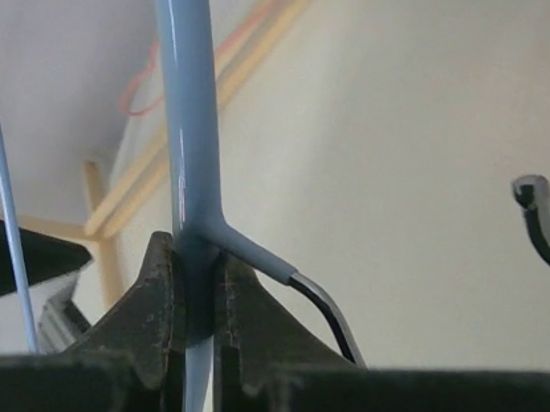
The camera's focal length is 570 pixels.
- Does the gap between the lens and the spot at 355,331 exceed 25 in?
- no
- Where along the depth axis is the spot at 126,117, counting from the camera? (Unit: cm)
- 84.0 cm
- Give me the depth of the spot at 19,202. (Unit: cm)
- 80.8 cm
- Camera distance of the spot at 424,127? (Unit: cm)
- 44.5 cm
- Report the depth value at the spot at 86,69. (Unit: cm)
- 80.1 cm
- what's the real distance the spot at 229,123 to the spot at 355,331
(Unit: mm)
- 269 mm
